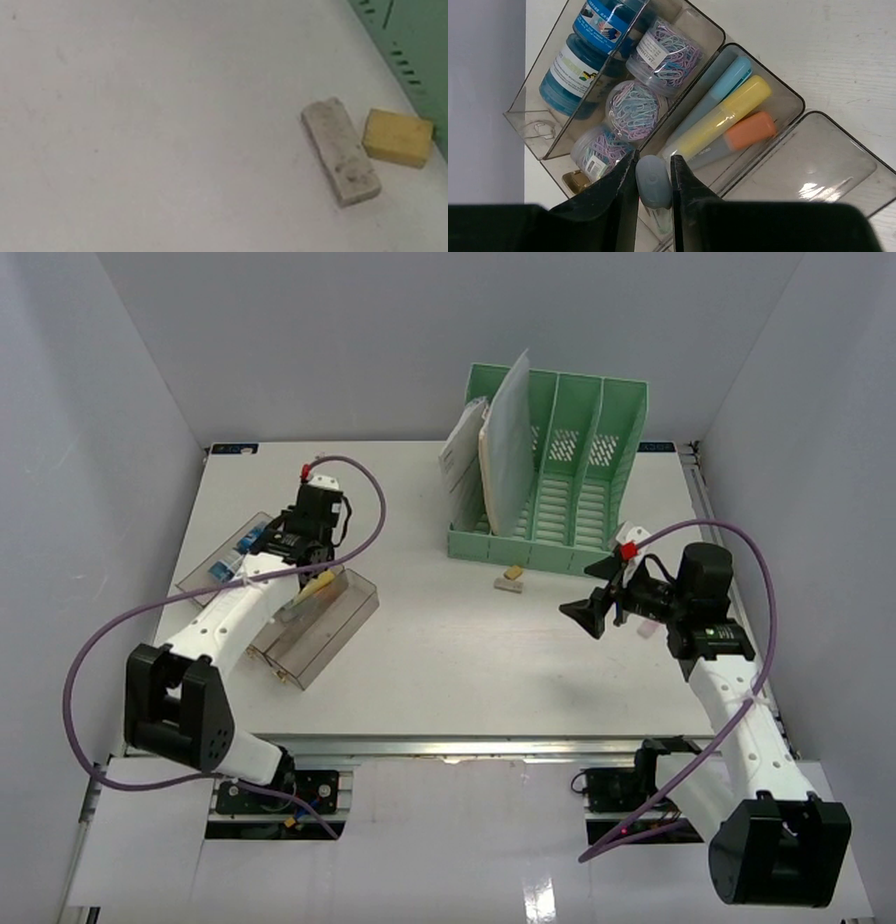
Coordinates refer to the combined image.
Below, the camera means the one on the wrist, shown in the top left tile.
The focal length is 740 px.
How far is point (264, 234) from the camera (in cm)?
35.2
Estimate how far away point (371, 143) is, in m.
0.360
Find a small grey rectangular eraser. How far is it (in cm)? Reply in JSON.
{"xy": [338, 151], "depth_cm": 35.8}
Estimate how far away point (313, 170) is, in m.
0.366
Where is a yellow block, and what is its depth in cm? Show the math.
Position in the image: (398, 139)
Endpoints: (364, 131), (432, 146)
Size in pixels = √((432 - 364)² + (146 - 131)²) = 70 px
Physical size ≈ 3.4 cm
Depth = focal length × physical size / size in pixels = 740 × 3.4 / 70 = 35.9 cm
